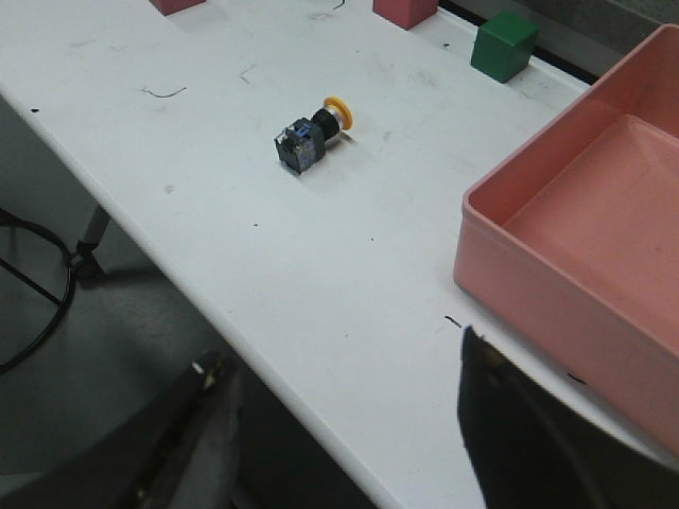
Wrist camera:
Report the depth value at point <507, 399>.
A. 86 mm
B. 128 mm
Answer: A
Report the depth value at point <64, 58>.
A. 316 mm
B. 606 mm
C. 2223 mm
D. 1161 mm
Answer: B
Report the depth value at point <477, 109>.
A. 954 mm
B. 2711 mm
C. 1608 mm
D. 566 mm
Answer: D
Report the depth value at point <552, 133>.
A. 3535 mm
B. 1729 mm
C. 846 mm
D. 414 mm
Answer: D
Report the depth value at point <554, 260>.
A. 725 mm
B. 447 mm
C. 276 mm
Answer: B
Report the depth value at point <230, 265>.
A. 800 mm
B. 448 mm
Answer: B
